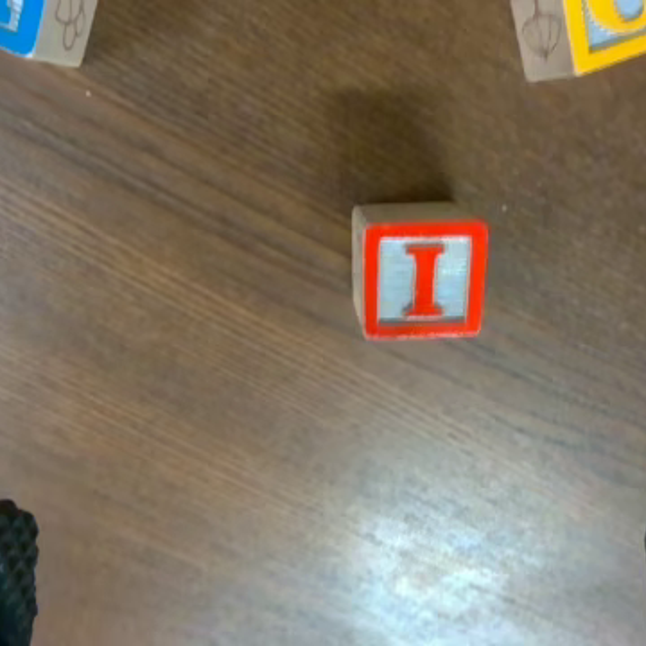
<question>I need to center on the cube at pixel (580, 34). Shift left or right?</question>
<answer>right</answer>
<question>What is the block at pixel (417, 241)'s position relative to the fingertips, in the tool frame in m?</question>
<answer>0.023 to the right / 0.028 up / 0.064 forward</answer>
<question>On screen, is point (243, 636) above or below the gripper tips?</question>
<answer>below</answer>
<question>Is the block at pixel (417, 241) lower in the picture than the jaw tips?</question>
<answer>no</answer>
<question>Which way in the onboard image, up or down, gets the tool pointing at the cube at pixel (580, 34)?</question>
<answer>up</answer>
